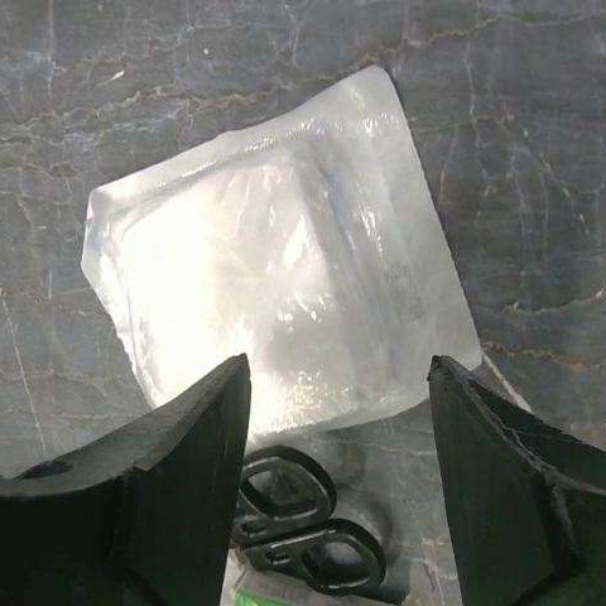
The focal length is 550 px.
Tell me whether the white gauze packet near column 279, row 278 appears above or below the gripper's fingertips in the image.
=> above
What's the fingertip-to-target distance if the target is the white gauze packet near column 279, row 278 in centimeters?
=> 3.0
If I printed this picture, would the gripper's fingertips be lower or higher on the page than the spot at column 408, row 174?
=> lower
